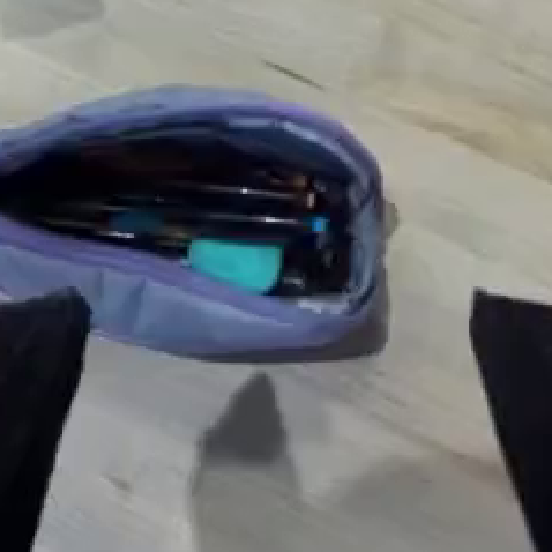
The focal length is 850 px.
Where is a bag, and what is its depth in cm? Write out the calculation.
Location: (165, 308)
Edges: (133, 93), (133, 342)
Size in the image = 342 - 93 = 249 px
Physical size ≈ 9.6 cm
Distance from the camera = focal length · physical size / size in the image = 850 · 9.6 / 249 = 32.8 cm
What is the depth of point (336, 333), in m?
0.32
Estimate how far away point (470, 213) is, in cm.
39.6
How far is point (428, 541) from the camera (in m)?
0.36
